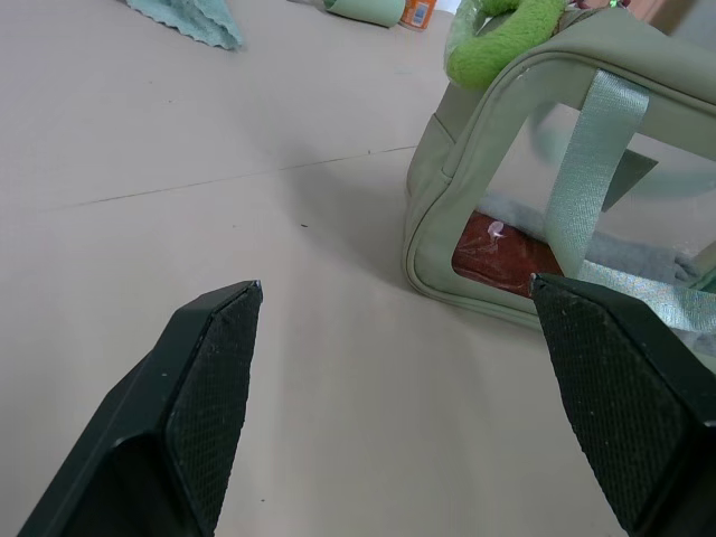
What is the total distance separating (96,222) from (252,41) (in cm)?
30.4

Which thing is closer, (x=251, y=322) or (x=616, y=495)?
(x=616, y=495)

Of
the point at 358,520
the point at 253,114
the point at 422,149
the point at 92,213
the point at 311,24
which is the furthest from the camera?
the point at 311,24

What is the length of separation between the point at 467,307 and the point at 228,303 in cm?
20.2

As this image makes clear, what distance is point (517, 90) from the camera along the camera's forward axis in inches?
7.48

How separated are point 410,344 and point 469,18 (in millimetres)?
170

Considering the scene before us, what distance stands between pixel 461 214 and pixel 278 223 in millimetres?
108

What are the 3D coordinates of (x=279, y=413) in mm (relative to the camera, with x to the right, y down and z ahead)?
(-33, 58, 178)

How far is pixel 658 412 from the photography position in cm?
6.1

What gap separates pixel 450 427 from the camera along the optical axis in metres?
0.199

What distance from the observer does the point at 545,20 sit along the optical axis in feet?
0.637

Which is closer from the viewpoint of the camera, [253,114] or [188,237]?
[188,237]

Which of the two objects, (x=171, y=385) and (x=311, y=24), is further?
(x=311, y=24)

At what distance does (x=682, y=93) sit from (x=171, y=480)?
0.225m

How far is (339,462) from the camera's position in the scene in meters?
0.171

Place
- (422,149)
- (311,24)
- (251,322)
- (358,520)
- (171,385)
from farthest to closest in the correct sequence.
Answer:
1. (311,24)
2. (422,149)
3. (358,520)
4. (251,322)
5. (171,385)

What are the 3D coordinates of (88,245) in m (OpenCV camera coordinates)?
(-0.129, -0.012, 0.207)

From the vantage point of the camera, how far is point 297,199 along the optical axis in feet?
0.936

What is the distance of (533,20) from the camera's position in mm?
194

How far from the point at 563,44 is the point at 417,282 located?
0.137 m

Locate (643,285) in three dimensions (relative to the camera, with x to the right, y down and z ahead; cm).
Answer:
(16.0, 0.9, 24.6)

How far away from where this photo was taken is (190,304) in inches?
3.29

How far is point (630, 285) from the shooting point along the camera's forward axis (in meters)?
0.244
